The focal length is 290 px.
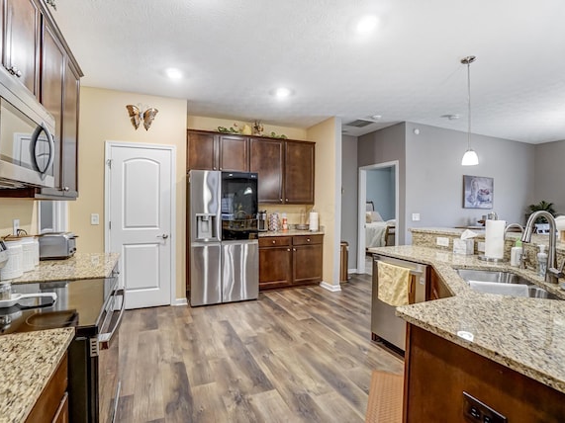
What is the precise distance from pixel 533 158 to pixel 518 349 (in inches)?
294

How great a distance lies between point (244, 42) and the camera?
247cm

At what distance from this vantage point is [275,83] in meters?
3.31

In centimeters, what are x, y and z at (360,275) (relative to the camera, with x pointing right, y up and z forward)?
(147, -121, 554)

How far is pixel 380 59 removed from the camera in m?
2.78

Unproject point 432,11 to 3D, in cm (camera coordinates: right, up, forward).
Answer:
(107, 142, 210)

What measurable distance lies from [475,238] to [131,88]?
3.94 meters

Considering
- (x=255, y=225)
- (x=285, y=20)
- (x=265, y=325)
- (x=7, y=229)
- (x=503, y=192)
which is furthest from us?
(x=503, y=192)

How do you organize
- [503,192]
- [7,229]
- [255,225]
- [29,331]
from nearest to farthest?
[29,331] → [7,229] → [255,225] → [503,192]

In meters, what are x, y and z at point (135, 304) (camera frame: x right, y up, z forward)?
(-1.83, -1.16, 3.53)

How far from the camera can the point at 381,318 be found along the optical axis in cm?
274

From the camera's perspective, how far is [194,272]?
3.66m

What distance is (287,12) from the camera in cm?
209

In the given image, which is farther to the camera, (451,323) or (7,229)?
(7,229)

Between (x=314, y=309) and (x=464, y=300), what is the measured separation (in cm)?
251

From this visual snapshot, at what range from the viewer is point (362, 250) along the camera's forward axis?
5.65 meters

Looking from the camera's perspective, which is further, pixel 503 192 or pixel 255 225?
pixel 503 192

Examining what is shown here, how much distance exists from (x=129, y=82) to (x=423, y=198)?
457 cm

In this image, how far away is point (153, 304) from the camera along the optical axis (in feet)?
11.9

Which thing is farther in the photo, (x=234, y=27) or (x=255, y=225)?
(x=255, y=225)

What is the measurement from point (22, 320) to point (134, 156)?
2860mm

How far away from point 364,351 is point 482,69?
3003mm

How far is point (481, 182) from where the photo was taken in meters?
5.58
